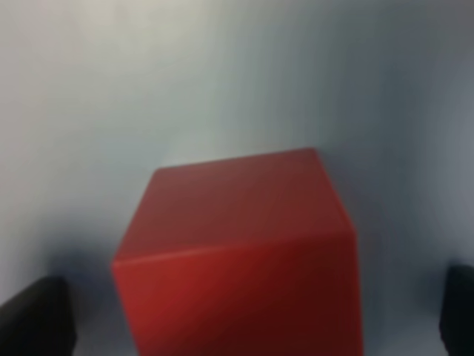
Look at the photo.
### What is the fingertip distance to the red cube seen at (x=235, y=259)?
37 millimetres.

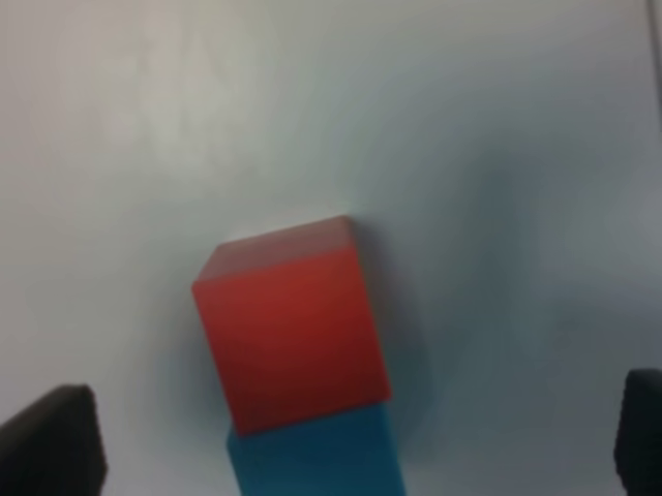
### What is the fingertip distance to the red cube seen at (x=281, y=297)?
47 millimetres.

